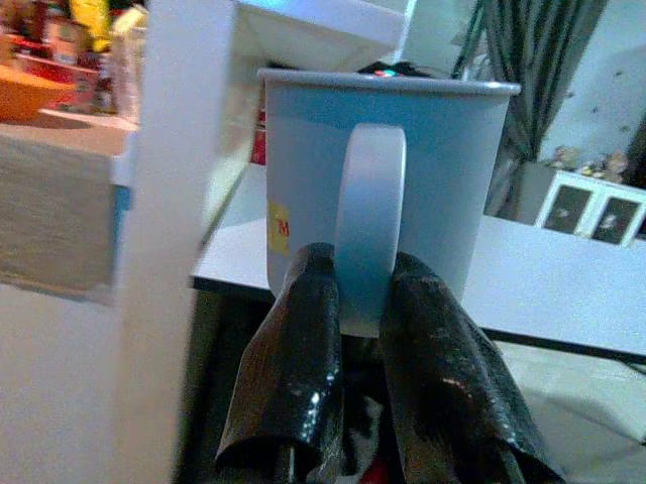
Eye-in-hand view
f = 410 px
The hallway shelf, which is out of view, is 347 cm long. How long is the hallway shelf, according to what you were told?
The hallway shelf is 347 cm long.
What's the distance from my viewpoint to point (372, 22)?
It's 489 millimetres away.
camera to the blue mug at (384, 192) distance pls
It's 82 millimetres away.
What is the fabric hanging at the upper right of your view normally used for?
Covering a window or doorway
need distance point (23, 231) to the blue mug at (384, 192)
Roughly 568 millimetres.
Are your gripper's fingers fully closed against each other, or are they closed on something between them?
Closed on something between them
Give me the depth of point (295, 83).
Estimated at 106 millimetres.
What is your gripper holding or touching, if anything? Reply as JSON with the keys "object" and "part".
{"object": "mug", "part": "handle"}
